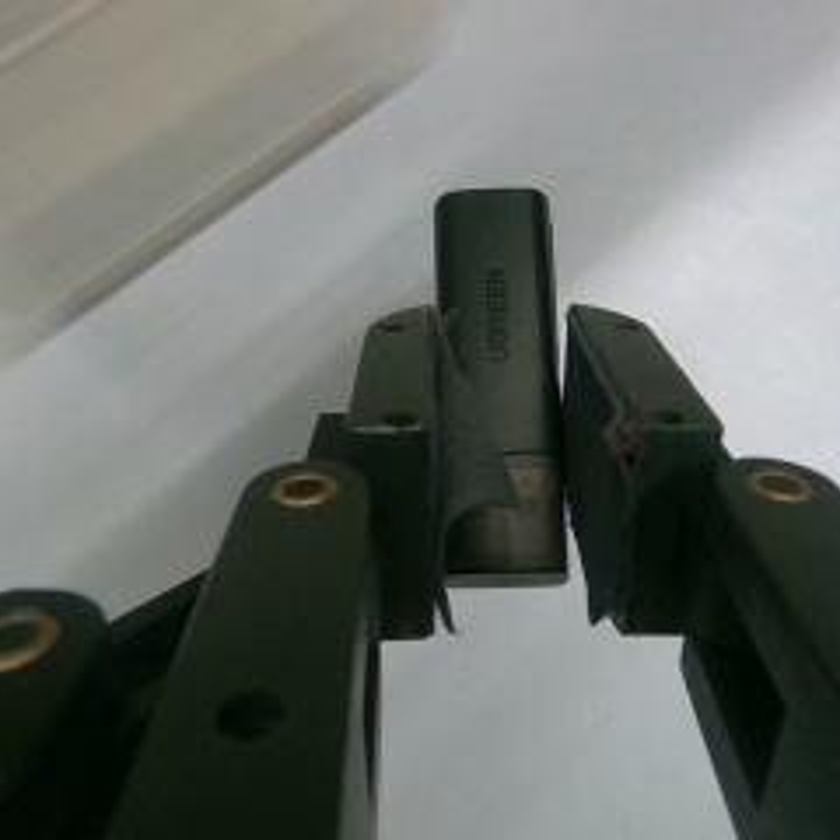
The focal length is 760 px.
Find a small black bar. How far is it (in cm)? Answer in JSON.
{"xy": [495, 267], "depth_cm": 10.7}
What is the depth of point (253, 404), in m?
0.169
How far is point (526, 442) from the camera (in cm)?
10.3
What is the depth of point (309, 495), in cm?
7.5
